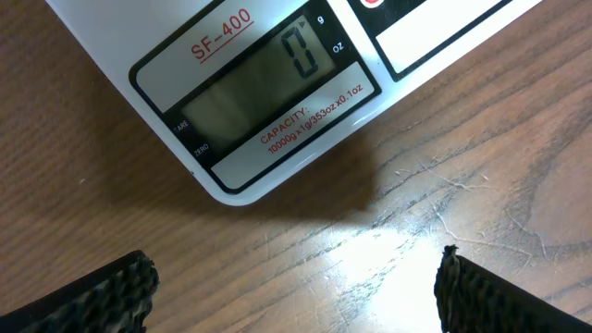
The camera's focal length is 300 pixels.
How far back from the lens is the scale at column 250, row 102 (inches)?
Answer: Around 4.1 inches
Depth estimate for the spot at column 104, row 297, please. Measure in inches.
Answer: Around 3.0 inches
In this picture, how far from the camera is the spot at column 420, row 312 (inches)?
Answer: Around 5.5 inches
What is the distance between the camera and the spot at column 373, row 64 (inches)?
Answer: Around 4.1 inches
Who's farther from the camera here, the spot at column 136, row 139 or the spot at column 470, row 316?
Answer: The spot at column 136, row 139
